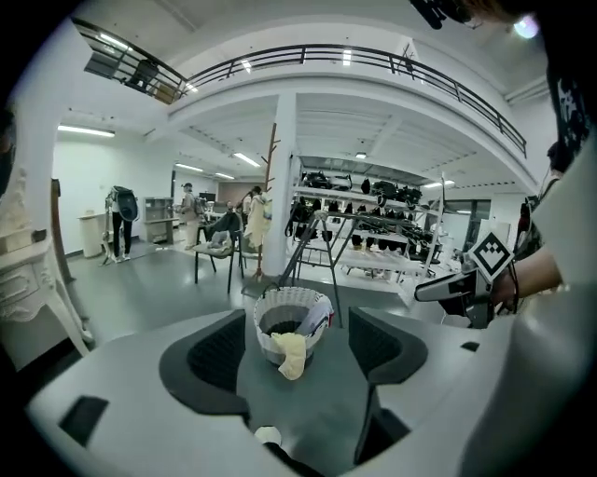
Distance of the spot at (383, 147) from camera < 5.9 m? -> Yes.
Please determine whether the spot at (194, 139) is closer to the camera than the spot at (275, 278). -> No.
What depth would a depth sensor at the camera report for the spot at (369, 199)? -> 1.50 m.
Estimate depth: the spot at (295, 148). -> 1.55 m.
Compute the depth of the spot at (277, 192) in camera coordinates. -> 1.56 m.
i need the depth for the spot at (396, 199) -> 1.58 m.
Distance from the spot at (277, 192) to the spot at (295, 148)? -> 0.61 m.
